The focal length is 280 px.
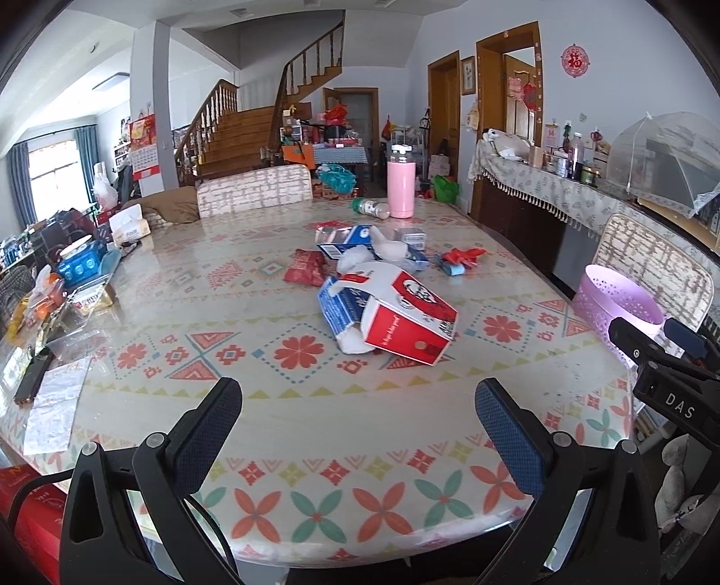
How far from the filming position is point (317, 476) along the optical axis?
0.592 feet

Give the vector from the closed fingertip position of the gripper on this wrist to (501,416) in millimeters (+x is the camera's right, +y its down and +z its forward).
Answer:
(51, 7, -47)

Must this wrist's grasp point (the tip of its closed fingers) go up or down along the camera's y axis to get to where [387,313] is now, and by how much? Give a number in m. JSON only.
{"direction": "up", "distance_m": 0.022}

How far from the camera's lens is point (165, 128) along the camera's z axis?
1.982 m

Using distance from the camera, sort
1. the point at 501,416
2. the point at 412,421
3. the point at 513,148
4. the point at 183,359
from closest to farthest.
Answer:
the point at 501,416, the point at 412,421, the point at 183,359, the point at 513,148

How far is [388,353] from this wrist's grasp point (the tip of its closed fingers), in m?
0.168

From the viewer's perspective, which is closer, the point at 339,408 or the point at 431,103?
the point at 339,408

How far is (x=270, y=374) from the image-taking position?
272mm

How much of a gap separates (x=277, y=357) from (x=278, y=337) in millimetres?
35

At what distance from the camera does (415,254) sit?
1.371 feet

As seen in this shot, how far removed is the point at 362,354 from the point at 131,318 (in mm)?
396

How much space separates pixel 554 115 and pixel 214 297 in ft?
7.500

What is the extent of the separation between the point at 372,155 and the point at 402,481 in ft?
17.141

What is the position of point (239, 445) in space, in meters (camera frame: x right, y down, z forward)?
(-0.104, 0.127, 0.200)

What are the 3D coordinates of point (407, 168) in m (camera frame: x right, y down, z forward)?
(0.116, -0.314, 0.605)

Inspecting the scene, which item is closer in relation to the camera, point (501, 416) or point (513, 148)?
point (501, 416)

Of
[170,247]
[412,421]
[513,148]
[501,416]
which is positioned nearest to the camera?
[501,416]

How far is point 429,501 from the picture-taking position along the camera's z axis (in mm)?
159

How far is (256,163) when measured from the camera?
333.4 cm

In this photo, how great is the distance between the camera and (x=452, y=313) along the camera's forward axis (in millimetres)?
278

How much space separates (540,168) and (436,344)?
4.976ft

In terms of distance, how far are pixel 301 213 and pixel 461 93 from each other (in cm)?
301.4

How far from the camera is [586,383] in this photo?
22.5 centimetres

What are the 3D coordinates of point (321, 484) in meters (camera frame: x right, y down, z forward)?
(-0.028, 0.141, 0.175)

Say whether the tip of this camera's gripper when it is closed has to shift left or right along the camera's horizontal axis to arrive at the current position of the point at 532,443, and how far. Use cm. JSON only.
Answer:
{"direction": "right", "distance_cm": 5.2}

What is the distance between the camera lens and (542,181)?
1083 millimetres

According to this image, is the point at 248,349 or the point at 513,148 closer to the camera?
the point at 248,349
